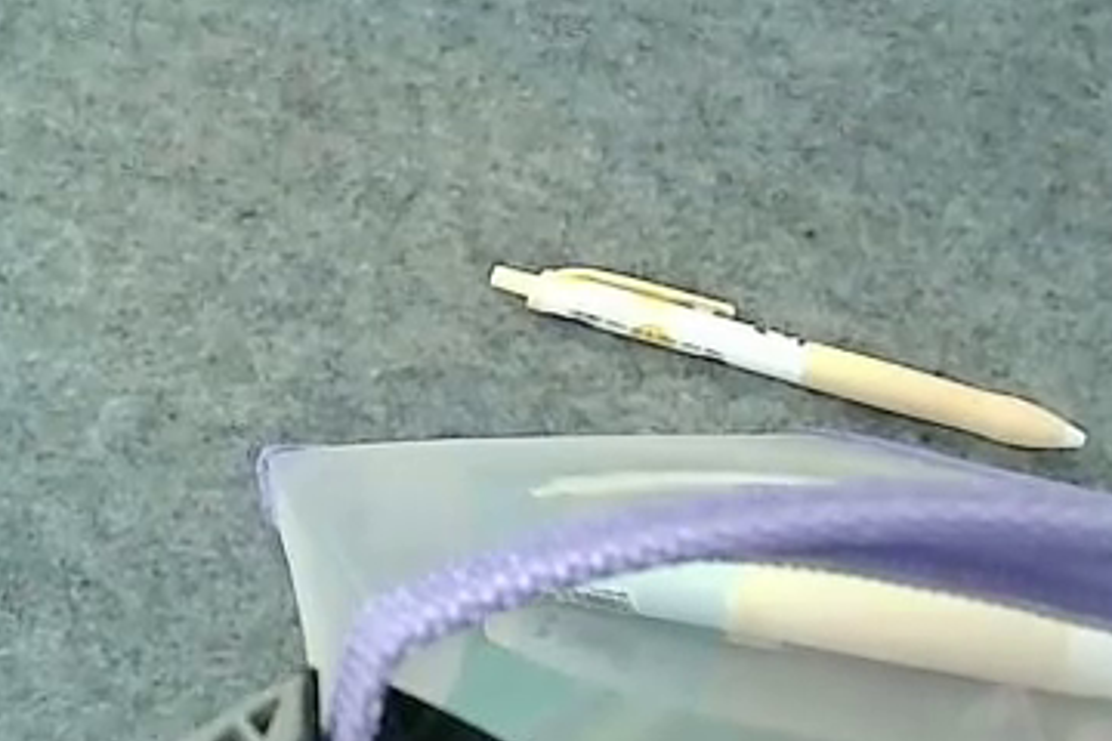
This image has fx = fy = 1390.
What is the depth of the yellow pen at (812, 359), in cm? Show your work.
Real span: about 14.4 cm
Edges: (496, 269), (1084, 437)
Span in pixels = sqrt((1084 - 496)^2 + (437 - 269)^2) = 612 px
Distance from the camera = focal length * real span / span in pixels = 1390 * 14.4 / 612 = 32.7 cm
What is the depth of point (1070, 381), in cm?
34.0
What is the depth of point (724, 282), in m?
0.34
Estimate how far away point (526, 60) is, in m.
0.37
